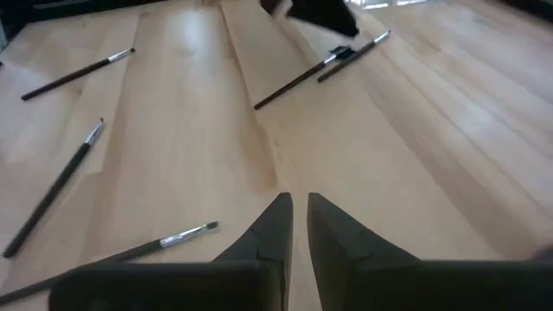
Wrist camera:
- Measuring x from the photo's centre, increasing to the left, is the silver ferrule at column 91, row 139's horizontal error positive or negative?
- positive
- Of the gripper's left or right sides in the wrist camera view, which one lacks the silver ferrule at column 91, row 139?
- right
